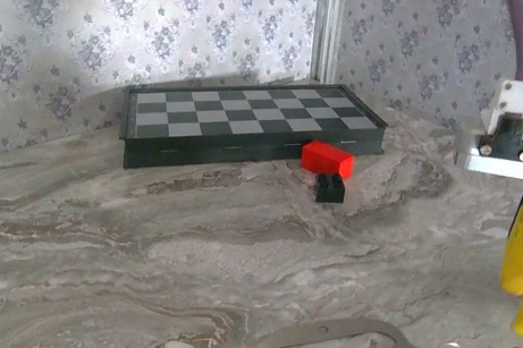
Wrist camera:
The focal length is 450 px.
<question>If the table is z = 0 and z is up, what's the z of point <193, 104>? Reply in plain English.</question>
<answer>Its height is 1.6 in.</answer>
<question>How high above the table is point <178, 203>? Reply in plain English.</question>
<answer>Its height is 0.0 in.</answer>
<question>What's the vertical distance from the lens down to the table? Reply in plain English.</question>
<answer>It's 10.8 in up.</answer>
